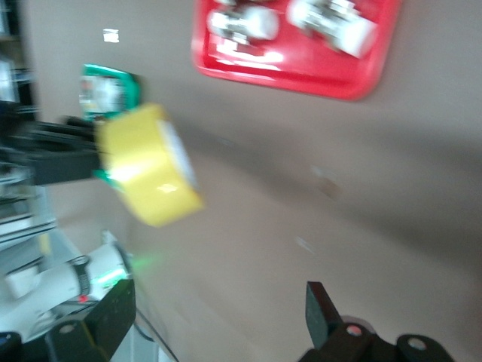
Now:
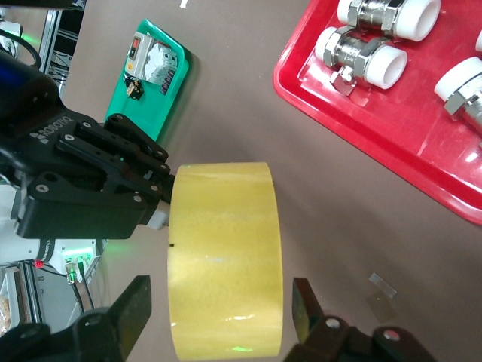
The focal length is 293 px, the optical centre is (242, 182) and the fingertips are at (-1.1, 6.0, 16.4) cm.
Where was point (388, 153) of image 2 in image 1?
[285, 80]
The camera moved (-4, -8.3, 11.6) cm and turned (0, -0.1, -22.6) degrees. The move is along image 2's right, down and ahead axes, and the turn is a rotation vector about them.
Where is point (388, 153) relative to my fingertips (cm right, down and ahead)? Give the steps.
In image 1: (285, 80)
Lens distortion: small
Corrected for the turn = (285, 80) rotated by (0, 0.1, 22.6) degrees = (321, 104)
Disparity in x = 321 − 388 = -67 px
Pixels from centre = 321 − 242 = 79 px
Depth = (focal length × move right − pixels from centre × move ahead) / disparity = (293 × (-4) − 79 × 11.6) / (-67) = (-1172 − 916.4) / (-67) = -2088.4 / (-67) = 31.2 cm
Right of the camera = (x − centre x) × depth / focal length = (388 − 242) × 31.2 / 293 = 15.5 cm
Down from the camera = (y − centre y) × depth / focal length = (153 − 182) × 31.2 / 293 = -3.1 cm
Offset = (right, down, depth) − fingertips = (15.5, -3.1, 31.2) − (-1.1, 6.0, 16.4) = (16.6, -9.1, 14.8) cm
Between the fingers? no
